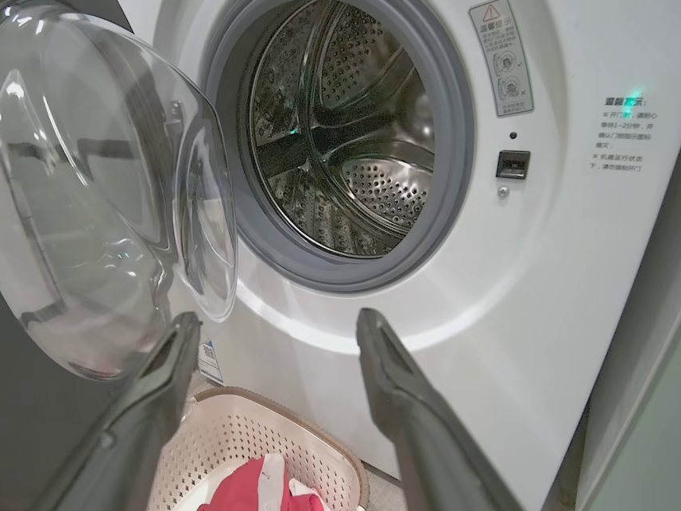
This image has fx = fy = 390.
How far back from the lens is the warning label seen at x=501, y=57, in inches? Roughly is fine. 12 inches
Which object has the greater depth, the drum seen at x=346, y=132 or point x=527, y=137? the drum seen at x=346, y=132
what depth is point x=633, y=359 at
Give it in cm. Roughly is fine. 37 centimeters
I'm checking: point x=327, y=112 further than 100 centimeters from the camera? nope
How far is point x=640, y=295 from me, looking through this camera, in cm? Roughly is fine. 35 centimeters
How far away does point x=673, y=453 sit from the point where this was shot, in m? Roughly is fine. 0.37 meters
